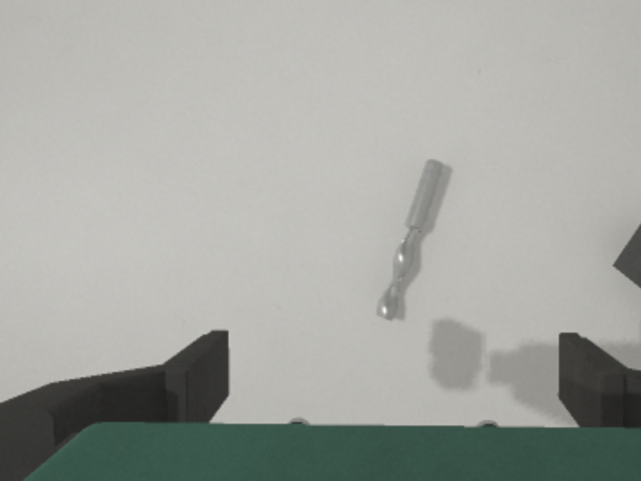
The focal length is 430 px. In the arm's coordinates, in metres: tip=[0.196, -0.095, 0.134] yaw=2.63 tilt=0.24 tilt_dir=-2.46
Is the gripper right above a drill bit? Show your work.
Drill bit: at (409, 240)
Going straight down, the gripper lands at: (374, 318)
Gap right in the picture ≈ 0.019 m
Gap up in the picture ≈ 0.043 m
Picture right, in the arm's axes = (cos(yaw), sin(yaw)) = (cos(2.63), sin(2.63)) = (-0.872, 0.490)
Picture up, in the arm's axes = (-sin(yaw), cos(yaw)) = (-0.490, -0.872)
Move = gap right × picture right + gap up × picture up = 0.019 × (-0.872, 0.490) + 0.043 × (-0.490, -0.872) = (-0.038, -0.028) m
New position = tip + move = (0.196, -0.095) + (-0.038, -0.028) = (0.158, -0.123) m
Distance to move = √((-0.038)² + (-0.028)²) = 0.047 m
Lined up (within 0.02 m)? 0.047 ≥ 0.02, so no
